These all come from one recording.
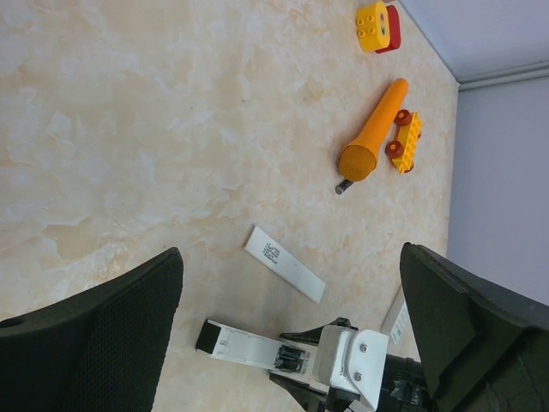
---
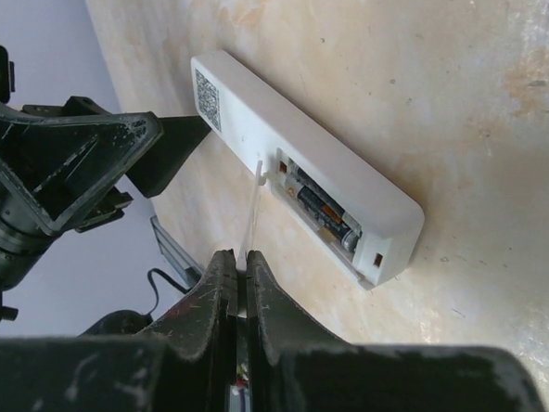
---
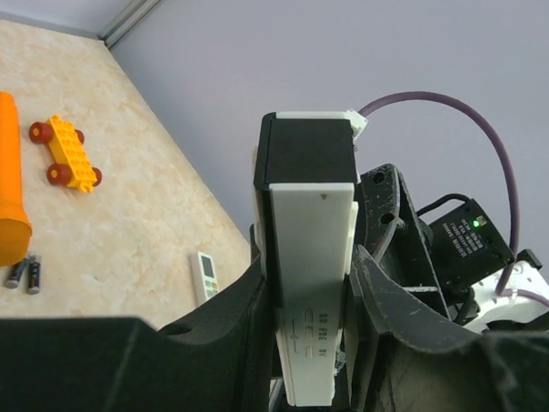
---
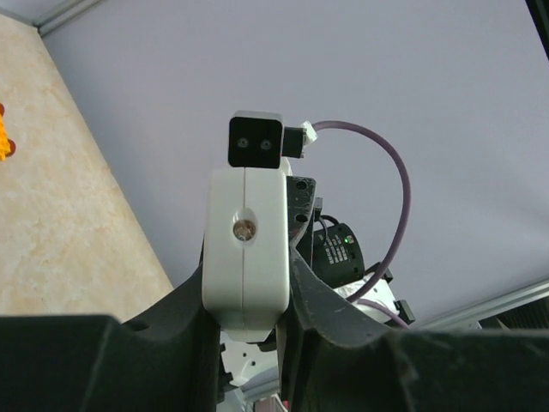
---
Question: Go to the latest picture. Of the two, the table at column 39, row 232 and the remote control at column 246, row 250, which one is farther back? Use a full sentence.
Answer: Between the remote control at column 246, row 250 and the table at column 39, row 232, the one that lies farther from the camera is the table.

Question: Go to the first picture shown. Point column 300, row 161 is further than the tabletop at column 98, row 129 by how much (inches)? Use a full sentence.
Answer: How much farther point column 300, row 161 is than the tabletop at column 98, row 129 from the camera: 6.5 inches.

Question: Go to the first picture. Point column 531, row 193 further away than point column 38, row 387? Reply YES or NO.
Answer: YES.

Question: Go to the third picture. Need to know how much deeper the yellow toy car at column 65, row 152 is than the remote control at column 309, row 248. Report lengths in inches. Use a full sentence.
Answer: Subtracting the depth of the remote control at column 309, row 248 from that of the yellow toy car at column 65, row 152 gives 17.2 inches.

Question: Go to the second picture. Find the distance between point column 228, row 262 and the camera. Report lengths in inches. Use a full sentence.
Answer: From the lens, point column 228, row 262 is about 4.9 inches away.

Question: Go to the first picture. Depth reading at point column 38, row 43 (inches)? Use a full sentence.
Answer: Point column 38, row 43 has a depth from the camera of 9.9 inches.

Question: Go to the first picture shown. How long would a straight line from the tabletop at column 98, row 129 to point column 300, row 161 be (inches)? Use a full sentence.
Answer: The tabletop at column 98, row 129 and point column 300, row 161 sit about 9.1 inches from each other.

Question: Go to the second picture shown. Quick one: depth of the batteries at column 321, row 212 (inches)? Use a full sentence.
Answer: Along the camera's viewing axis, the batteries at column 321, row 212 is 6.2 inches out.

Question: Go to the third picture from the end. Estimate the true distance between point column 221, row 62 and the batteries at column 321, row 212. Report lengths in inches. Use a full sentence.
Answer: In the real scene, point column 221, row 62 and the batteries at column 321, row 212 are separated by 3.9 inches, point to point.

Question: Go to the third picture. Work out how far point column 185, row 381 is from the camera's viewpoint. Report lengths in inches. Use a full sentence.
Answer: Seen from the camera, point column 185, row 381 lies at a depth of 1.5 inches.

